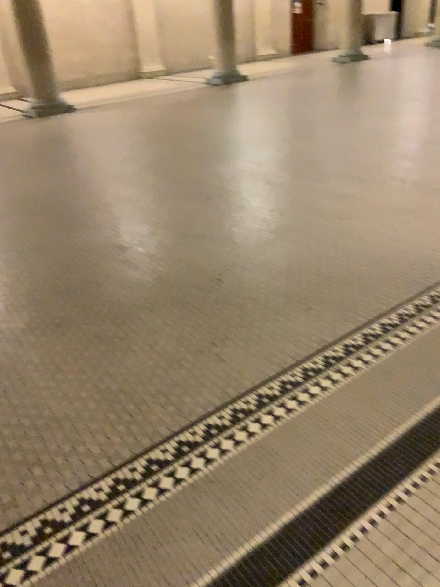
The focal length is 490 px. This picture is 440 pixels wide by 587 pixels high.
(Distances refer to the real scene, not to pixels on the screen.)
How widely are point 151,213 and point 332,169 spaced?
1.81 m

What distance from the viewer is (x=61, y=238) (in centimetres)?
356

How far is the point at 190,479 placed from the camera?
62.7 inches

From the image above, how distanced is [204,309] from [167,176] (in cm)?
248

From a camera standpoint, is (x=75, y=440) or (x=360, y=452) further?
(x=75, y=440)

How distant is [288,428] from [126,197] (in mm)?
3010

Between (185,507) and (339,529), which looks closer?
(339,529)

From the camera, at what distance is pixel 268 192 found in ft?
13.5

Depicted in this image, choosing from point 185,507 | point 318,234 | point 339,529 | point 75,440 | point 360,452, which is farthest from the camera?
point 318,234

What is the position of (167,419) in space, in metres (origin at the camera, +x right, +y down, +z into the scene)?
(-0.20, 0.50, 1.85)

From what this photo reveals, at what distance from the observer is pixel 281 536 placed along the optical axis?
4.58ft

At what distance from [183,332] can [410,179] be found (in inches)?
109

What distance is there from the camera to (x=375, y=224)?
11.0ft

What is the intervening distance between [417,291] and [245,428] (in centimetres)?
129

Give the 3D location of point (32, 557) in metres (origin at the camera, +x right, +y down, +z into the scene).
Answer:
(-0.54, 0.78, 1.40)

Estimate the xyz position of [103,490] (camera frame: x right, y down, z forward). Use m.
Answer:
(-0.38, 0.66, 1.58)

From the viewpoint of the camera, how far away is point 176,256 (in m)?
3.12

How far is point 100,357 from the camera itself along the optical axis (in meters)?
2.24

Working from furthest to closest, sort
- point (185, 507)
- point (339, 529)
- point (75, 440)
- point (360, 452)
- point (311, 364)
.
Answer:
point (311, 364) → point (75, 440) → point (360, 452) → point (185, 507) → point (339, 529)

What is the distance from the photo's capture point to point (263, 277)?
278 cm

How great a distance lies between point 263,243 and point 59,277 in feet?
4.31

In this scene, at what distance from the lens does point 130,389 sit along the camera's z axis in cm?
202
